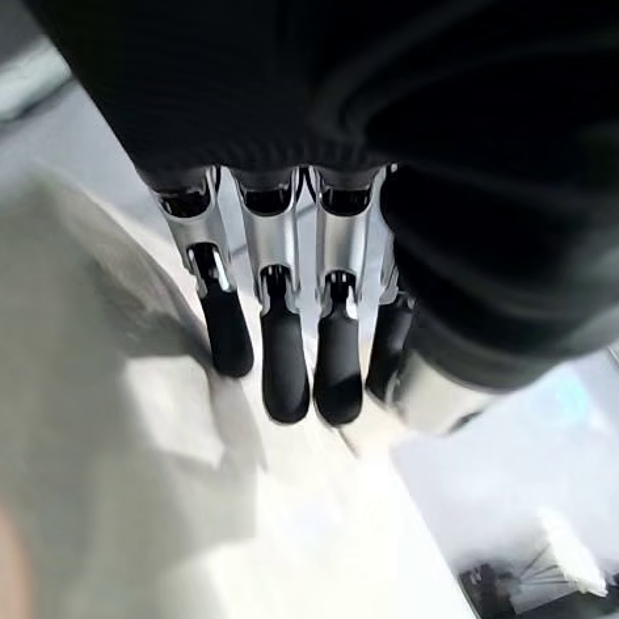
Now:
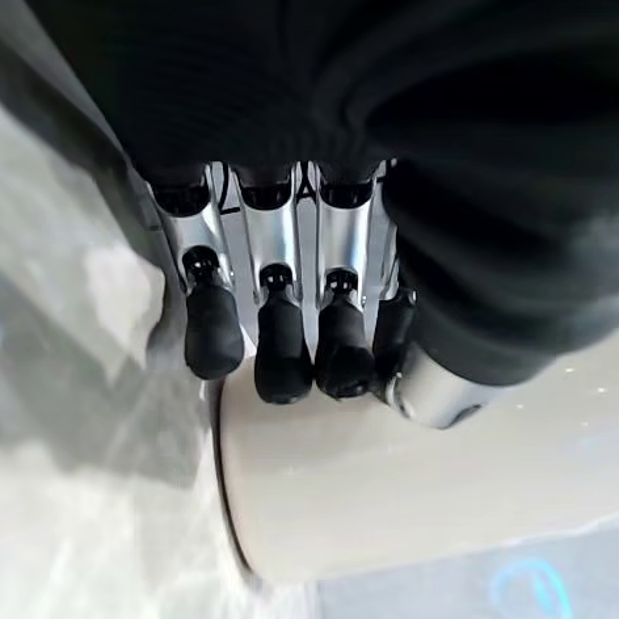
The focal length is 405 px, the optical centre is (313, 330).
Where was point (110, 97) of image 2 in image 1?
on the gripper
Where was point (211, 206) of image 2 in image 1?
on the gripper
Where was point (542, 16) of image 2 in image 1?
on the gripper
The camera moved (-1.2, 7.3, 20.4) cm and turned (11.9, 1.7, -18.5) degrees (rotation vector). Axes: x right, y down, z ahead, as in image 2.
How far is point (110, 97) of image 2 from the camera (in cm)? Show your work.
Match in image 1: it moves with the camera, so can't triangulate
Depth by eye ≈ 6.1 cm
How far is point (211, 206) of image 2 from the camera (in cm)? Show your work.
Match in image 1: it moves with the camera, so can't triangulate
Depth by eye ≈ 11.5 cm
